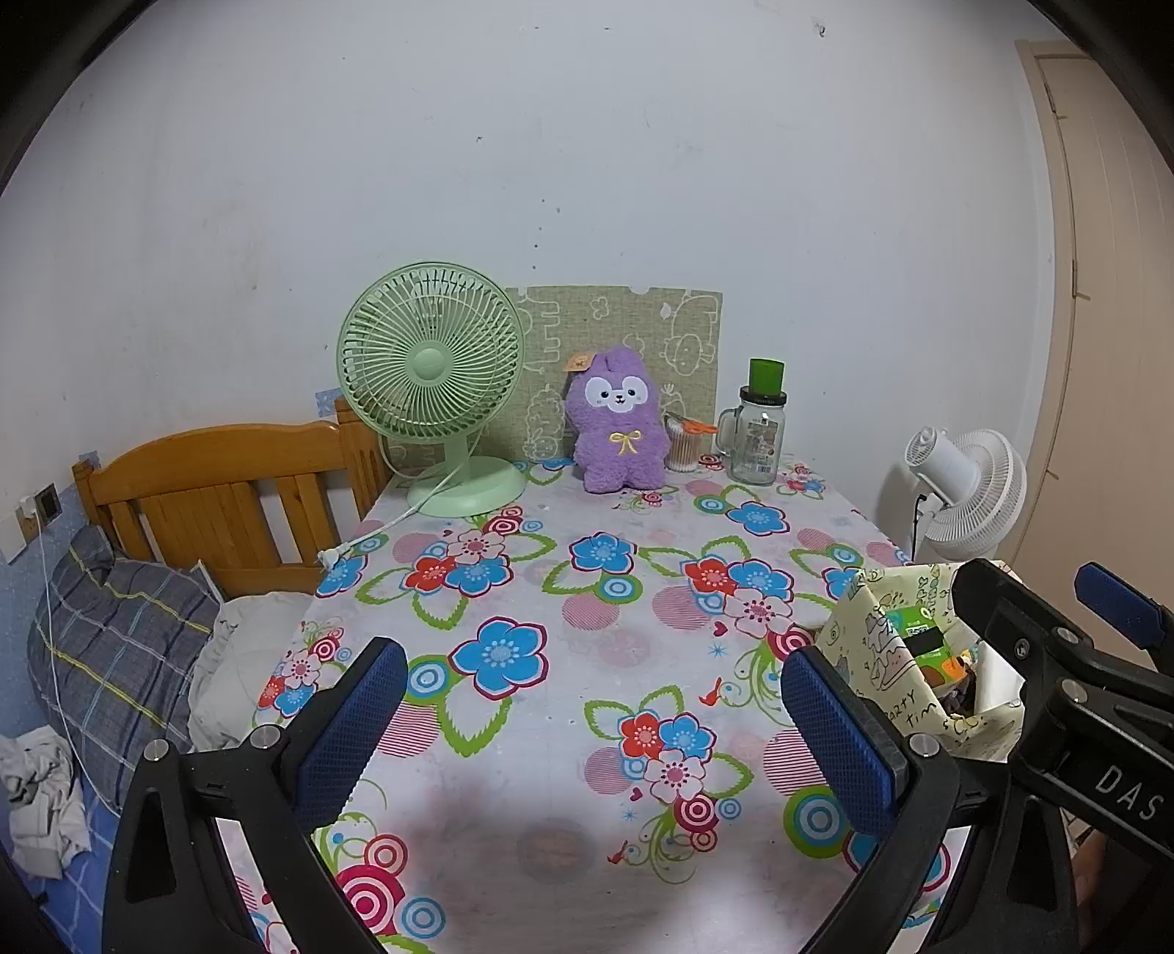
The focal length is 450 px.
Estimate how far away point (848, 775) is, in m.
0.069
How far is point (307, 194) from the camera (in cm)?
48.0
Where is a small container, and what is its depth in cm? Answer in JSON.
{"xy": [748, 439], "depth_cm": 62.9}
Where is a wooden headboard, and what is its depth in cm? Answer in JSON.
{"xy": [218, 492], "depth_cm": 64.7}
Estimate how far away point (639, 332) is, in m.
0.671
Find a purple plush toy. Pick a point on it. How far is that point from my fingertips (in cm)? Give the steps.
Where the fingertips would meet: at (591, 630), depth ≈ 13.1 cm
Purple plush toy: at (621, 445), depth ≈ 61.0 cm
Ahead = object depth - fingertip depth = 61.0 - 13.1 = 47.9 cm
Right of the fingertips ≈ 4.1 cm
Down from the fingertips ≈ -12.6 cm
Total distance = √(ahead² + right² + down²) = √(47.9² + 4.1² + (-12.6)²) = 49.7 cm
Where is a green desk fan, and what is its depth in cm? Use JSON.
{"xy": [430, 346], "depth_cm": 43.2}
